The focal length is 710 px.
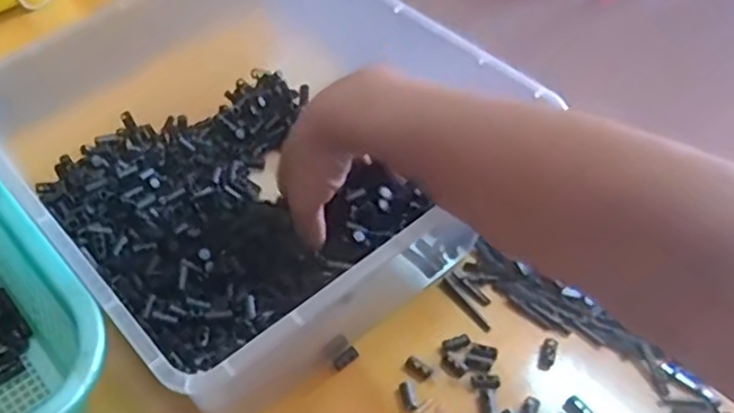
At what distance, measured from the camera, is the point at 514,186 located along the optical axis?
34.6 cm

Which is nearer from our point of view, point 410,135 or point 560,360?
point 410,135

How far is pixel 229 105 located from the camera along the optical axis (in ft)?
2.07

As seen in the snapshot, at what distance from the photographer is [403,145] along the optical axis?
1.247 ft

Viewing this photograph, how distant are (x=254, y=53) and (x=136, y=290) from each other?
0.26 m

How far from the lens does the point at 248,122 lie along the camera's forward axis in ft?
2.03

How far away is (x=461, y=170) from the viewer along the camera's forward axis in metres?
0.36

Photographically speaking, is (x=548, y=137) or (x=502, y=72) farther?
(x=502, y=72)

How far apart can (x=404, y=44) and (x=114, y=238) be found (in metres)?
0.26

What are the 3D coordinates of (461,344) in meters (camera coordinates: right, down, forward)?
(0.064, 0.098, 0.509)

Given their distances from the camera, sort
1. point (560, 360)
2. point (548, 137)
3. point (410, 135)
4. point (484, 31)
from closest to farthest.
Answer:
1. point (548, 137)
2. point (410, 135)
3. point (560, 360)
4. point (484, 31)

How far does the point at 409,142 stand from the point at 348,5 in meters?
0.22

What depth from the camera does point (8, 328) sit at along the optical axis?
48.3 centimetres

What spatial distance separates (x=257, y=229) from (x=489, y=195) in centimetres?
21.0

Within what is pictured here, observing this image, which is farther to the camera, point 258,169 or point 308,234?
point 258,169

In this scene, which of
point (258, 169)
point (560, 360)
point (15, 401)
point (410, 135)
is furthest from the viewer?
point (258, 169)

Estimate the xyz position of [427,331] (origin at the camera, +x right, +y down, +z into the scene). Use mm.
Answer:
(42, 90, 518)

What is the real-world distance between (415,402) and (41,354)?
10.51 inches

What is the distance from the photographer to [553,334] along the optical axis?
0.52 m

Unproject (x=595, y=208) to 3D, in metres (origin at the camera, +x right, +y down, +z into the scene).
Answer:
(0.094, 0.002, 0.321)

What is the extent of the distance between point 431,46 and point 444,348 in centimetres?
21.0

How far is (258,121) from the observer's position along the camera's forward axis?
0.62 meters

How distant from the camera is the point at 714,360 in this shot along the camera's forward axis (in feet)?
0.95
